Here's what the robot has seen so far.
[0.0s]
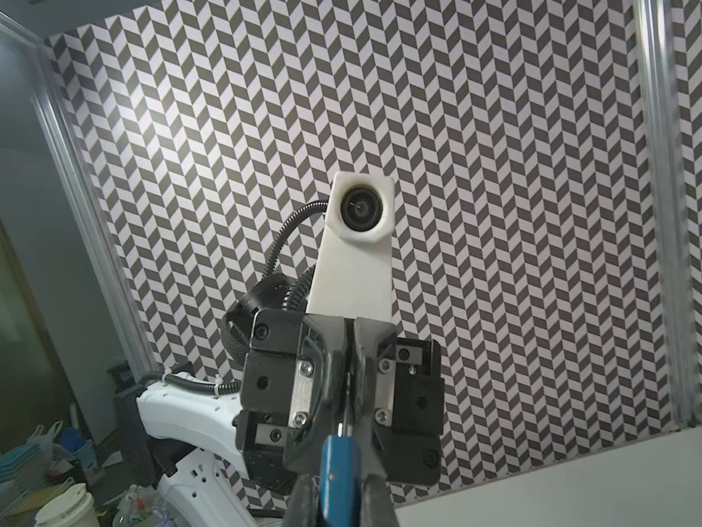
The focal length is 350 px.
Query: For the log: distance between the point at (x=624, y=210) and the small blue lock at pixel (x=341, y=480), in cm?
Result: 79.0
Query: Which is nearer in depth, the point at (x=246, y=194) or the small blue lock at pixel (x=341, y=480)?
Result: small blue lock at pixel (x=341, y=480)
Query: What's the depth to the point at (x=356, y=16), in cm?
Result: 62.5
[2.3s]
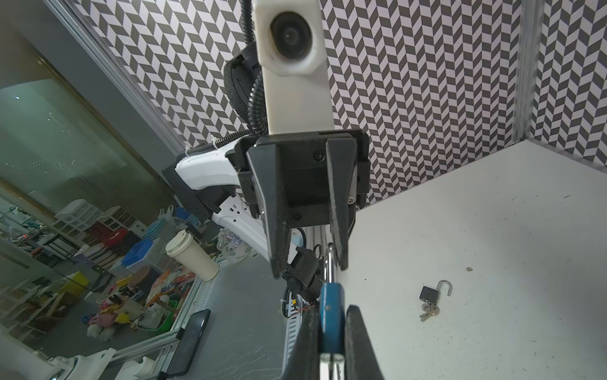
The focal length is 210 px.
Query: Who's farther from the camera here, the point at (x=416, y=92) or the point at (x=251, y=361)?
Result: point at (x=416, y=92)
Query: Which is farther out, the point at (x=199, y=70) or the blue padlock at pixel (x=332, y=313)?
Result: point at (x=199, y=70)
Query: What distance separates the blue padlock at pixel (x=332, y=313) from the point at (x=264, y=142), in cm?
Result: 10.2
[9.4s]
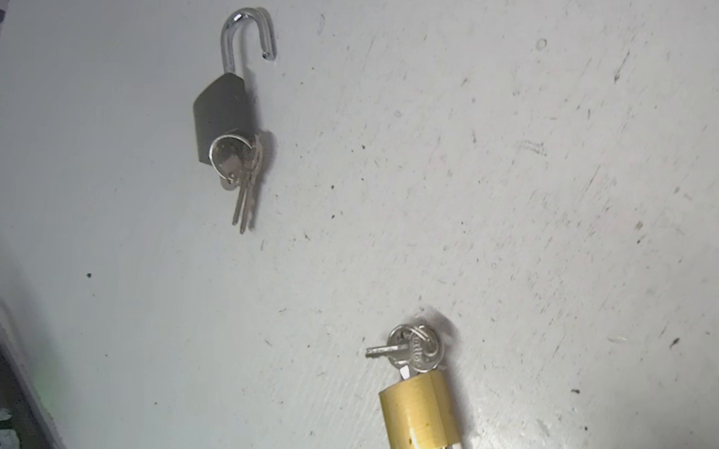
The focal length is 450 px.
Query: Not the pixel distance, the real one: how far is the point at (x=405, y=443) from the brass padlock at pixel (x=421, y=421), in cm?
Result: 0.9
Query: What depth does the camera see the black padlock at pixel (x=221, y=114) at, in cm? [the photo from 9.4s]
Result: 25.3
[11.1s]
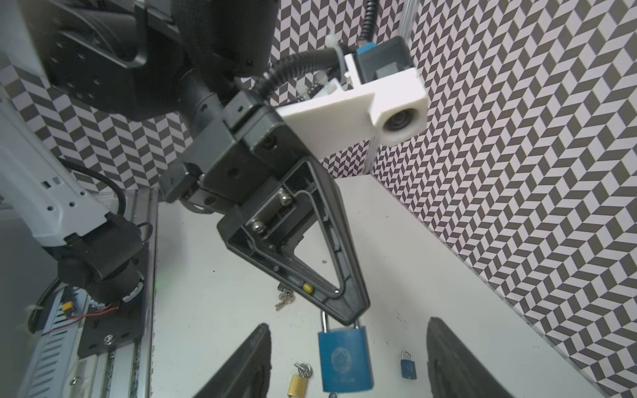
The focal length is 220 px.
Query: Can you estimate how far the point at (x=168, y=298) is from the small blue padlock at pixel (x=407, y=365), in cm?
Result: 44.1
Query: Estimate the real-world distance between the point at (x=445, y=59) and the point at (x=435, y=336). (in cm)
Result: 73.5
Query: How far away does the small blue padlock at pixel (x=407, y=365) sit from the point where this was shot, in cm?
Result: 38.4
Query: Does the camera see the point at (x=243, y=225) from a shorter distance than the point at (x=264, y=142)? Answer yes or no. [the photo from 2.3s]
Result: no
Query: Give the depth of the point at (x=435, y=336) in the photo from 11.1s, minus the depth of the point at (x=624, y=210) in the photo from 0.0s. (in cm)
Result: -59.1
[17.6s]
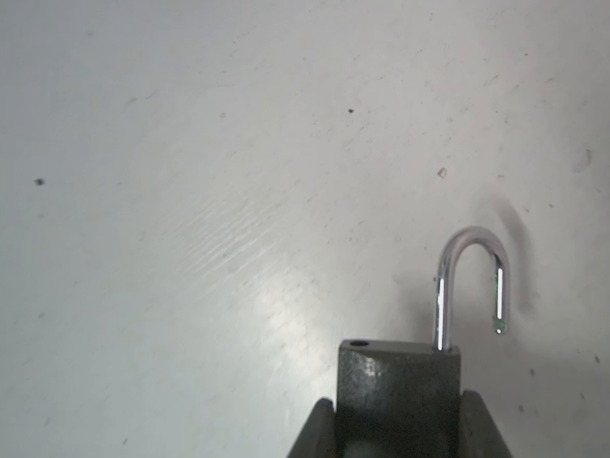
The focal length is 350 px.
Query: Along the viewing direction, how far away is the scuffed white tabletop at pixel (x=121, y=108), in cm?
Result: 16.6
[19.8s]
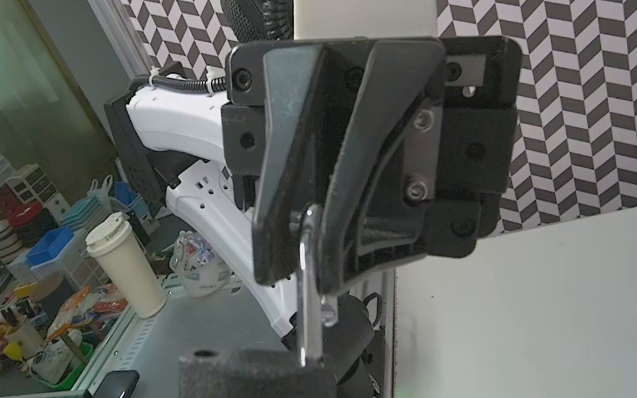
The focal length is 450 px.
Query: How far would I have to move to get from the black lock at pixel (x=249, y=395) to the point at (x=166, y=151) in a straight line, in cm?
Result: 41.3
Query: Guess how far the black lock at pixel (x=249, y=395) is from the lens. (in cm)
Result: 8.5
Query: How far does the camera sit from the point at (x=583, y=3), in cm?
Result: 59.1
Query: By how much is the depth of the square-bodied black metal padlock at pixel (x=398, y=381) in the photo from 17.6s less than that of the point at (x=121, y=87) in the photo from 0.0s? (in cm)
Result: 53.0
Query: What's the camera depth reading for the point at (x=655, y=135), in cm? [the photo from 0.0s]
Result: 65.6
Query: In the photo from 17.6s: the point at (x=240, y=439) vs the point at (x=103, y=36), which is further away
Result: point at (x=103, y=36)
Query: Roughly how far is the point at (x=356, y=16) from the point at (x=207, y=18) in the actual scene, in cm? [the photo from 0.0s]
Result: 24.7
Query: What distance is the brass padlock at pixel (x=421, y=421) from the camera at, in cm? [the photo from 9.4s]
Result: 13.9
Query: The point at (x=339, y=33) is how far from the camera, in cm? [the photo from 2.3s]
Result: 55.5
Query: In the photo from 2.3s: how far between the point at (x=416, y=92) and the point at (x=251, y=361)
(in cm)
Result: 81.0
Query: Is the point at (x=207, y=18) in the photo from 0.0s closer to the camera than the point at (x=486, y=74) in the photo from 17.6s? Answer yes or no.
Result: no
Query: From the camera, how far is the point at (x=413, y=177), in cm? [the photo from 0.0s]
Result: 65.4
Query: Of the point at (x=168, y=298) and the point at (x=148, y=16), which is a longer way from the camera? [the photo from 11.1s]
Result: point at (x=168, y=298)
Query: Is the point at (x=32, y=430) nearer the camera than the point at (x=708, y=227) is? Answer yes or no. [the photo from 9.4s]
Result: no
